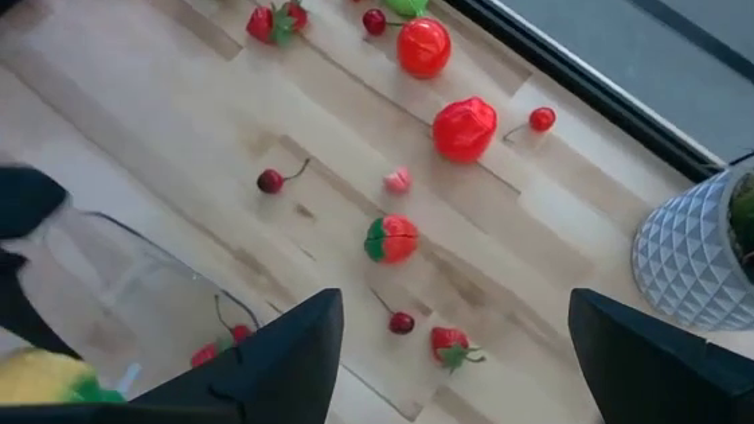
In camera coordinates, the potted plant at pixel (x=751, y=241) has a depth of 29.9 centimetres.
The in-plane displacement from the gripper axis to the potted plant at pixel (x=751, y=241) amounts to 21.4 centimetres right and 5.5 centimetres down.
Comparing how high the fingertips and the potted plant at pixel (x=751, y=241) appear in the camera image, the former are lower.
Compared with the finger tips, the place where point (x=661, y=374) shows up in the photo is lower.
